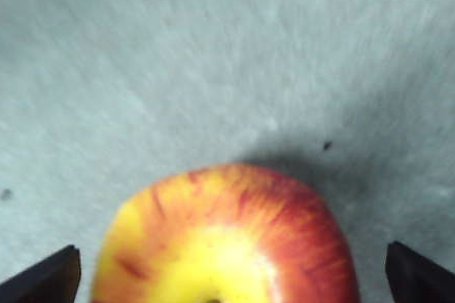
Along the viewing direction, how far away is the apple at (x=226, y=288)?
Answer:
Around 101 mm.
